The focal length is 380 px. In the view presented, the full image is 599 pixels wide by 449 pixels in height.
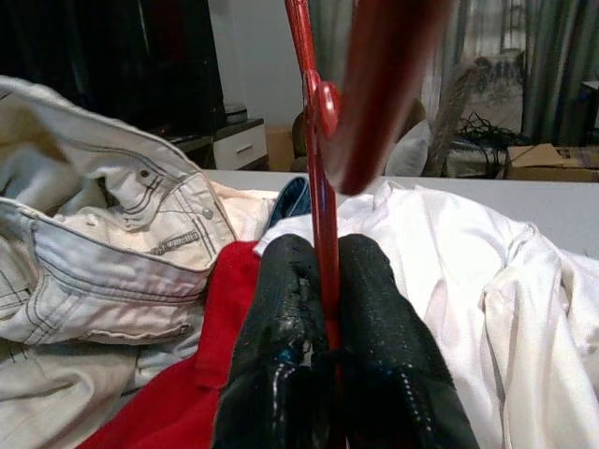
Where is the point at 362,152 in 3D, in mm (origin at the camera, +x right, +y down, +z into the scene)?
(10, -11, 57)

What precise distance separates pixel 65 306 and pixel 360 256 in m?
0.231

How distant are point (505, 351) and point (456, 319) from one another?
0.030 m

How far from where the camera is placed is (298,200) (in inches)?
16.07

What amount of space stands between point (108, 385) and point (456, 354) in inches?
9.12

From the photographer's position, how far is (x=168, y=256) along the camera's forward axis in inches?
13.99

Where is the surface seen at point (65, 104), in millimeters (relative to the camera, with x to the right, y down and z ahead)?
(-192, -100, 321)

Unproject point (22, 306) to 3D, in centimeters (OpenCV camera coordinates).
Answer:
(-17.1, 5.3, 24.3)

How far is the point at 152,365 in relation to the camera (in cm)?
28.4

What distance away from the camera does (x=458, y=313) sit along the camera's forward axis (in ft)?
0.649

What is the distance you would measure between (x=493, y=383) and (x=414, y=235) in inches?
3.57

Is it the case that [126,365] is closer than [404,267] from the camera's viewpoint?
No

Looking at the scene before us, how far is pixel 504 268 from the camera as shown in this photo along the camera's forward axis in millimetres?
246

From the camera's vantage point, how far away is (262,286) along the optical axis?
0.072 metres

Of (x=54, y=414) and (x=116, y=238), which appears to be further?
(x=116, y=238)

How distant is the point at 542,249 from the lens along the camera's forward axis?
275 mm

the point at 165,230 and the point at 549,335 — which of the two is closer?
the point at 549,335

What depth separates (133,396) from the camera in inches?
11.02

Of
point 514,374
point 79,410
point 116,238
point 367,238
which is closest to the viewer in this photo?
point 367,238

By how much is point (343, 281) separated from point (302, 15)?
0.225ft

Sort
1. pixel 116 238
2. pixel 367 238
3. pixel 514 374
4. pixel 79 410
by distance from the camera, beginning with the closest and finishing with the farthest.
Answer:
pixel 367 238, pixel 514 374, pixel 79 410, pixel 116 238

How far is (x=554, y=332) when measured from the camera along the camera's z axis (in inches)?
7.76

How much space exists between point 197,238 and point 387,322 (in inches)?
12.85
